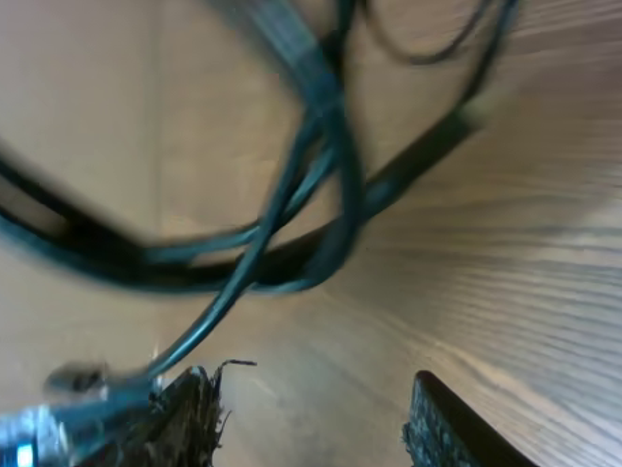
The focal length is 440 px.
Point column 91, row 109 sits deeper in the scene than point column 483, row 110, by 48.7 cm.
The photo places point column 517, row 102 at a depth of 26.8 cm.
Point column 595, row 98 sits 23.3 cm from the camera.
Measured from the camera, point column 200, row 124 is 67.2 cm away.
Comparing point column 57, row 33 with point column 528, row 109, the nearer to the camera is point column 528, row 109.
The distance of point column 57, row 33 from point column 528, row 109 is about 75.7 cm.
